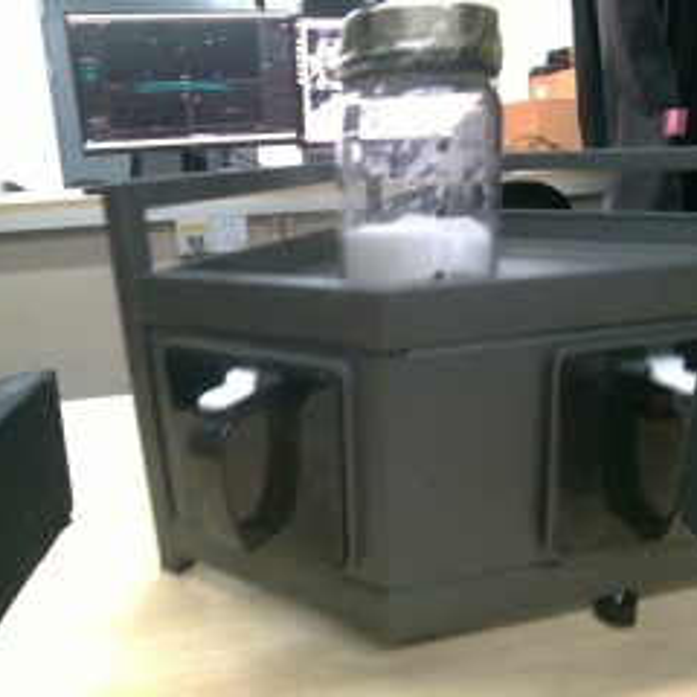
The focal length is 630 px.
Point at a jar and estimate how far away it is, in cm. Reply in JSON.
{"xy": [416, 161], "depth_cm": 18.2}
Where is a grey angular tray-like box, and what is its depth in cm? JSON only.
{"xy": [428, 486], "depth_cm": 16.4}
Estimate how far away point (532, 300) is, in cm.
16.4
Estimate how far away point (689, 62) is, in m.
1.35
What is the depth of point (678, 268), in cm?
17.5
